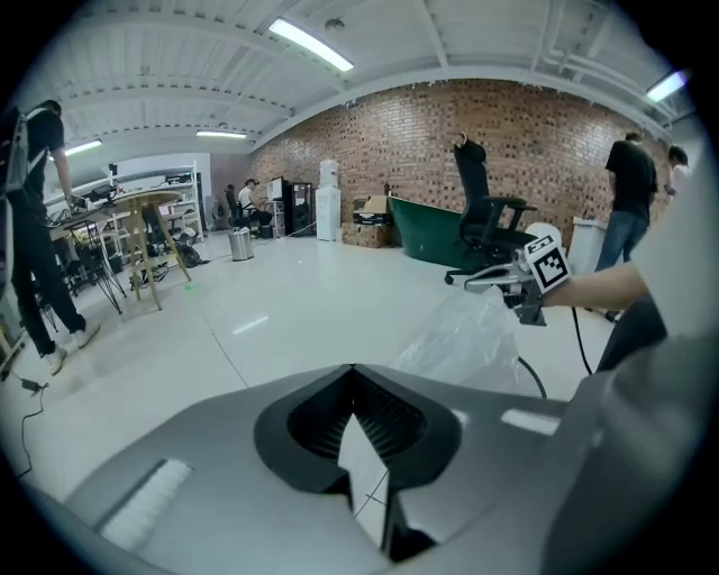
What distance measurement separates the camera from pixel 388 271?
1.397 m

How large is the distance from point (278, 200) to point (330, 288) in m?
2.966

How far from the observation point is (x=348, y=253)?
1.945 metres

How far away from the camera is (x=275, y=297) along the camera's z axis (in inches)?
37.26

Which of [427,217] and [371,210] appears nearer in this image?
[427,217]

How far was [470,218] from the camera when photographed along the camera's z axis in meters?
0.925

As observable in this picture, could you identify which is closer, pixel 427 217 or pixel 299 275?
pixel 299 275

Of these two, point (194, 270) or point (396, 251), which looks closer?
point (194, 270)

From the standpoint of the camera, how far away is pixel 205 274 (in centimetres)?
127.0

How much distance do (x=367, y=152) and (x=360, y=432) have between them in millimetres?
2999

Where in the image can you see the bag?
(473,336)

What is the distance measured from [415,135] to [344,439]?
2.871 meters

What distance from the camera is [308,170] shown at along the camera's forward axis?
2884mm

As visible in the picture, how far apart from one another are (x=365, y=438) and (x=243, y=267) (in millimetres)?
1639

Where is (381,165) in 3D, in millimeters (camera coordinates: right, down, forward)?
(407, -1739, 2139)

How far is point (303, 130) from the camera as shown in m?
2.623

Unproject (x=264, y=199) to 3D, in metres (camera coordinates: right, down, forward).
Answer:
(-1.842, -1.801, 3.078)

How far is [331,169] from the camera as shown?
7.507 ft
